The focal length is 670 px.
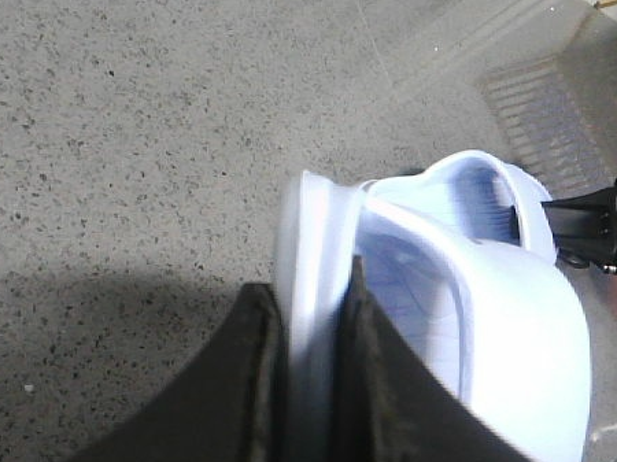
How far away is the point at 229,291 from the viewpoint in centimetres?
31.4

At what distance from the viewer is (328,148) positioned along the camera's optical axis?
1.389 ft

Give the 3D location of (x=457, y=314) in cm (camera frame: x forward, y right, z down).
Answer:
(17.5, 3.8, 2.1)

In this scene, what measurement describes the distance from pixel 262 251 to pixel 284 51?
0.520 feet

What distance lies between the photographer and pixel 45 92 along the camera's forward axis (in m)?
0.286

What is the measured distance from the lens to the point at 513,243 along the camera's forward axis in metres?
0.474

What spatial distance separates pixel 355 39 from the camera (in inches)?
20.27

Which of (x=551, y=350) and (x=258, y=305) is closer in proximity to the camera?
(x=258, y=305)

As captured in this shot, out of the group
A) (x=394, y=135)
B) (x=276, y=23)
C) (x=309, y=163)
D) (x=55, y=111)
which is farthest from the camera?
(x=394, y=135)

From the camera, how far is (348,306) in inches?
4.53

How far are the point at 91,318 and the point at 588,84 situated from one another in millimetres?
921

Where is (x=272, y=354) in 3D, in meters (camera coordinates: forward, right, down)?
(0.100, -0.005, 0.018)

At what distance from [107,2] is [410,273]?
0.237 meters

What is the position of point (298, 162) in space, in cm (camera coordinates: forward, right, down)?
(39.4, -0.6, -4.0)

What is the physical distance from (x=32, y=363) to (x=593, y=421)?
0.430m

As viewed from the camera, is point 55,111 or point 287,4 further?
point 287,4

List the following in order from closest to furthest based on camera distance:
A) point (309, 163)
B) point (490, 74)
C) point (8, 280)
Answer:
point (8, 280) → point (309, 163) → point (490, 74)

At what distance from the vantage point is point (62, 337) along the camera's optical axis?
24.8 centimetres

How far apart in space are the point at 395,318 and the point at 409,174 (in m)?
0.310

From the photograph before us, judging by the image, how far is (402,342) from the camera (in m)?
0.101

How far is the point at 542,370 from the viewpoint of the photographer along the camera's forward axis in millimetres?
173

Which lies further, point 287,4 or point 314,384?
point 287,4

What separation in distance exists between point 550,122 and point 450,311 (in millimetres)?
664
